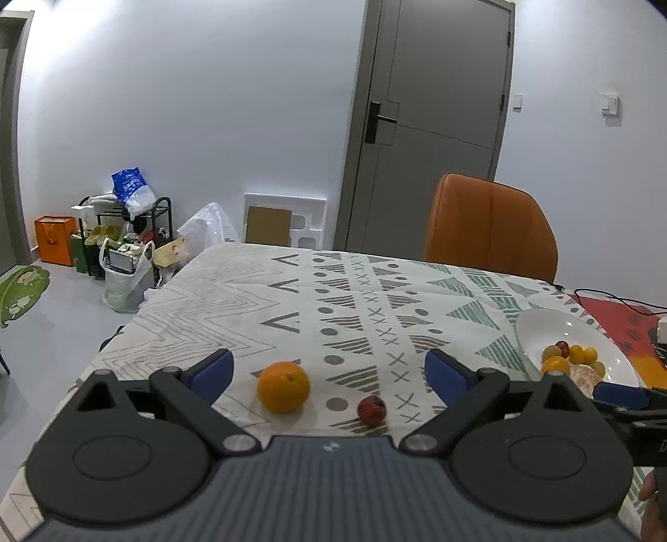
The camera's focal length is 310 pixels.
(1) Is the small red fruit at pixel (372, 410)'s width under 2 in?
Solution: yes
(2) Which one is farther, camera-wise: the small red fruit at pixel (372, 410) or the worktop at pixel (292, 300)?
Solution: worktop
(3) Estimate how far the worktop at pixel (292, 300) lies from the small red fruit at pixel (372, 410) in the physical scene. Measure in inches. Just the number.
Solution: 7.4
